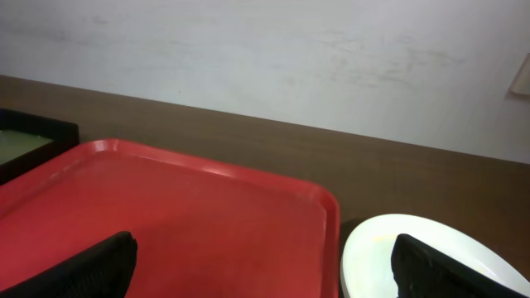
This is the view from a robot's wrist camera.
Tell me the horizontal and vertical moves to align the end effector with the white plate at (367, 276). Reply in plain English.
Correction is 10.4 cm right and 15.8 cm down.
my fingertips and the red tray at (233, 226): how far apart? Reply in plain English.
24.1 cm.
distance from camera to the white plate at (367, 276)? Reply in plain English.
Close to 26.8 cm.
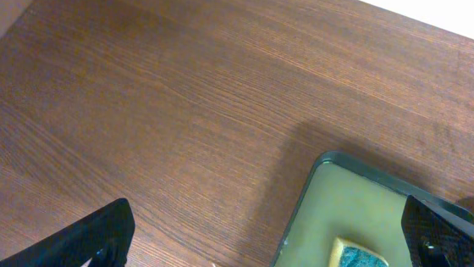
Tell me the horizontal and vertical moves to align the end effector with the sponge at (364, 255). Reply in plain English.
Correction is 10.4 cm right and 19.6 cm down.
distance from camera to the sponge at (364, 255)? Reply in plain English.
Close to 29.8 cm.
